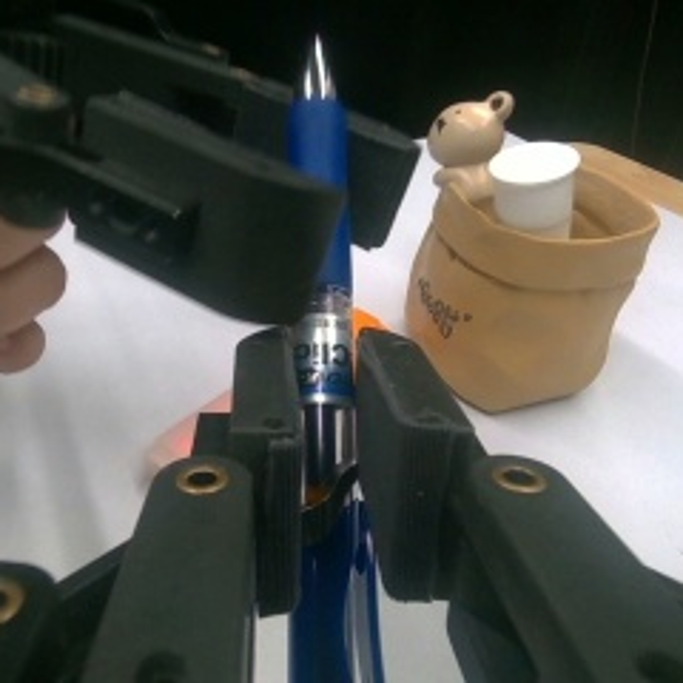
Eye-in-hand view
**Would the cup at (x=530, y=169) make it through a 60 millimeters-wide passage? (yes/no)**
yes

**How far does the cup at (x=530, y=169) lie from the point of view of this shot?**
193 millimeters from the camera.

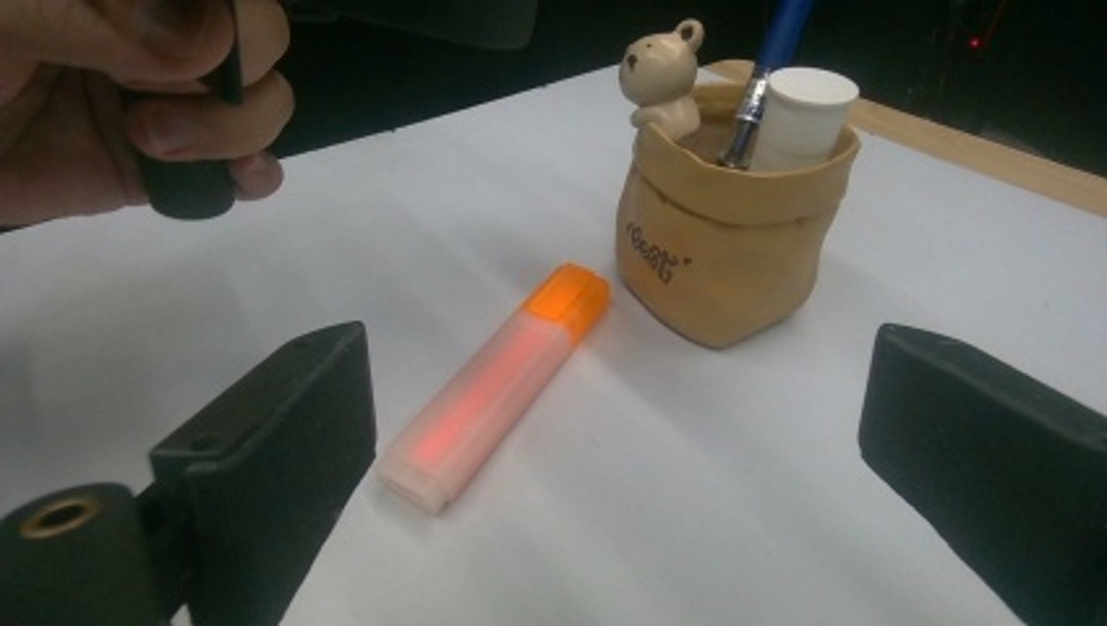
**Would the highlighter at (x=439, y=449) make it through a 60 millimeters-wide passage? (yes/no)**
yes

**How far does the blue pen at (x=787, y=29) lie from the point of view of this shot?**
209 millimeters from the camera.

